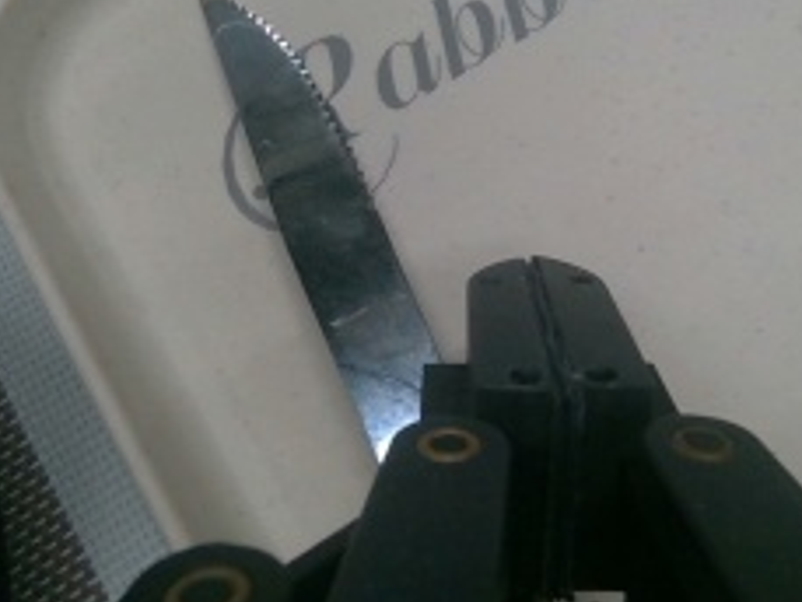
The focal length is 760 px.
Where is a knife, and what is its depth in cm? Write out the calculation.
Position in the image: (330, 229)
Endpoints: (281, 228), (369, 191)
Apparent size = sqrt((369 - 281)^2 + (228 - 191)^2) = 95 px
True size ≈ 1.5 cm
Depth = focal length * true size / apparent size = 760 * 1.5 / 95 = 12.0 cm
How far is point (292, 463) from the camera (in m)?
0.110
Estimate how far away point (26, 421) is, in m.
0.115
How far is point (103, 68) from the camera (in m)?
0.133
